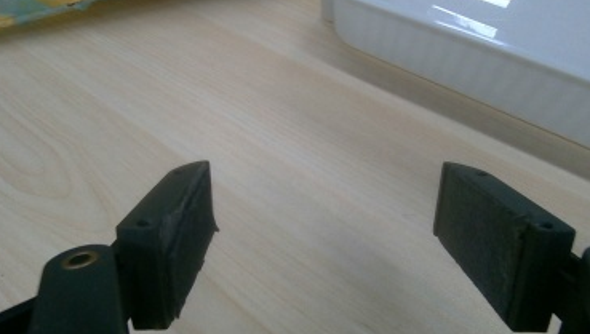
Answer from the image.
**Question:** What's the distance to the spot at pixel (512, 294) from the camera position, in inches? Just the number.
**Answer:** 2.8

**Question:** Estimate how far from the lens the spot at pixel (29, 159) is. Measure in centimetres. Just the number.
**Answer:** 17.1

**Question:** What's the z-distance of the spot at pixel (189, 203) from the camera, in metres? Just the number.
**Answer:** 0.077

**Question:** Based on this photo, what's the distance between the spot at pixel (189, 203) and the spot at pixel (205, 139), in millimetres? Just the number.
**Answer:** 102

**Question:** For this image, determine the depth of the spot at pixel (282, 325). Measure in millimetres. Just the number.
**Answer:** 135

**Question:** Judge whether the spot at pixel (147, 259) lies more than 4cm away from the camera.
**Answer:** yep

